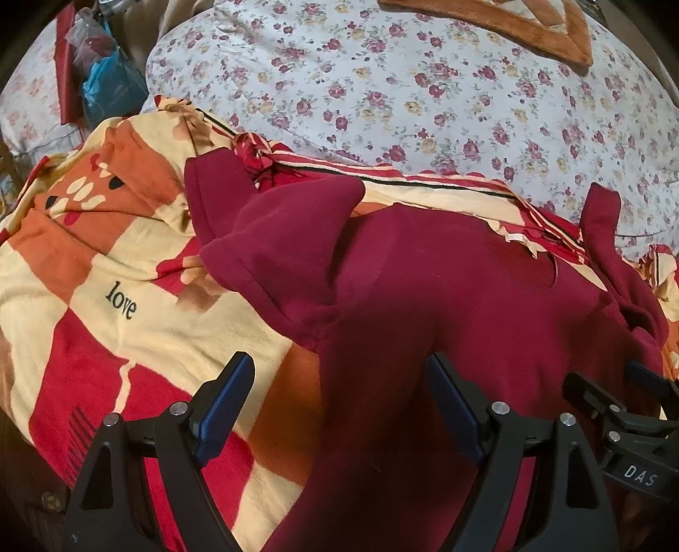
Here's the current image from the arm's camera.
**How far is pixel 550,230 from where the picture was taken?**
28.3 centimetres

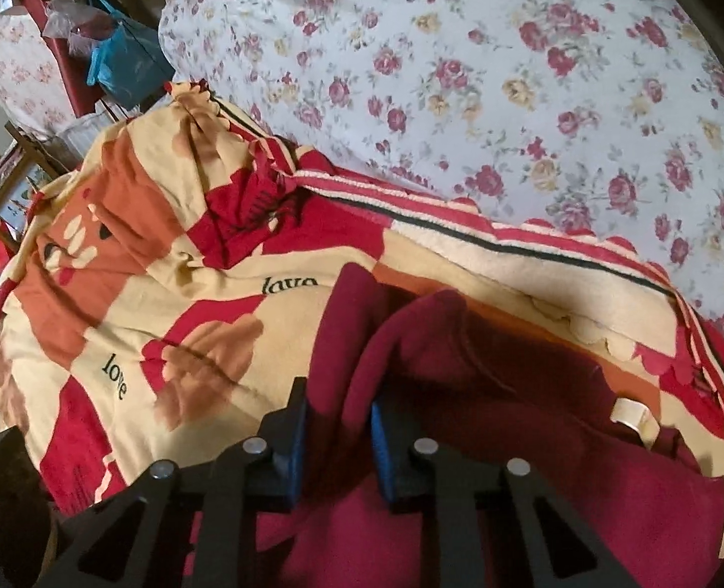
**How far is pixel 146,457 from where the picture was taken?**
16.4 centimetres

